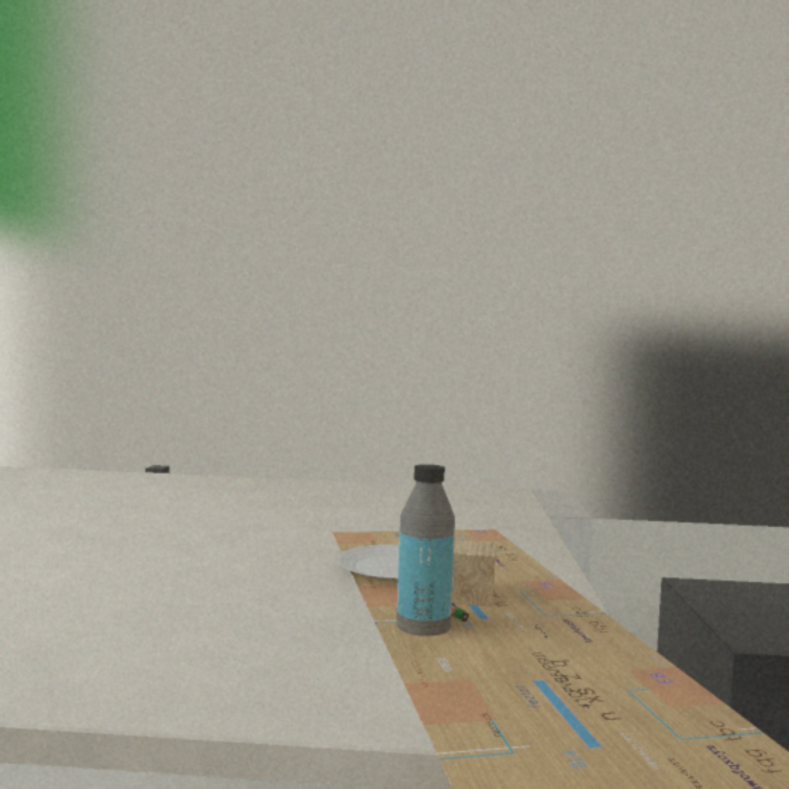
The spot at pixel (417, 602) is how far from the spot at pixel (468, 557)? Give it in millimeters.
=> 107 mm
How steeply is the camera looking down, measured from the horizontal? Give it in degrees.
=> 4°
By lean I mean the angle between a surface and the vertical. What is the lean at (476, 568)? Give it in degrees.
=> 0°
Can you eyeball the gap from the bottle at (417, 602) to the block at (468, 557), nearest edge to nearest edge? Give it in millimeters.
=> 44 mm
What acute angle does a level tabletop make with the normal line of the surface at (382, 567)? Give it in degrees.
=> 89°
